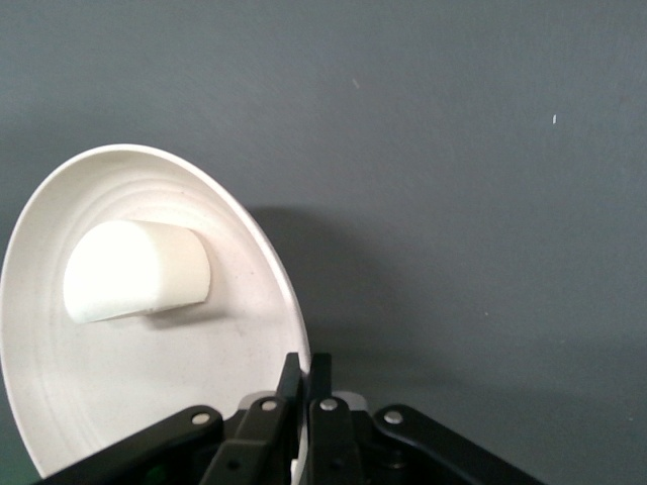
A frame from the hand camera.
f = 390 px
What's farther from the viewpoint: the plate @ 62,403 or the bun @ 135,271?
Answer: the plate
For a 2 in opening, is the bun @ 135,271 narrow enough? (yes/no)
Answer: yes
